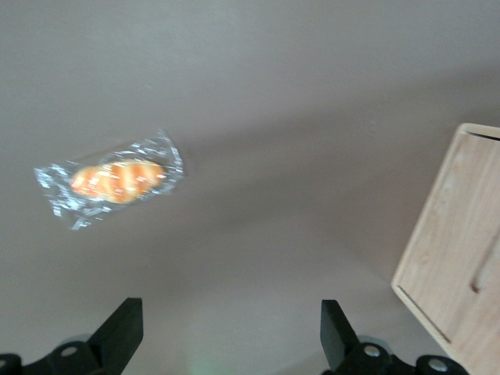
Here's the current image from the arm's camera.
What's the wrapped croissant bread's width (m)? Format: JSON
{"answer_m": 0.059}
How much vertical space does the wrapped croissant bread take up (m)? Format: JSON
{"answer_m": 0.038}
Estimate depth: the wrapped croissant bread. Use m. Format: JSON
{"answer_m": 0.427}
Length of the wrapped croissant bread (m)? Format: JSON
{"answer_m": 0.130}
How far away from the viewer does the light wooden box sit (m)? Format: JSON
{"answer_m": 0.481}
